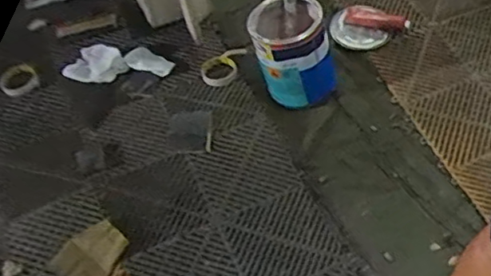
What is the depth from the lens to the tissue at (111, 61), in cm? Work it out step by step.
Edges: (65, 66), (175, 66)
Real size across the view ≈ 26.8 cm
Size in the image = 175 - 65 = 110 px
Focal length ≈ 620 px
Depth = focal length * real size / size in the image = 620 * 26.8 / 110 = 151.1 cm
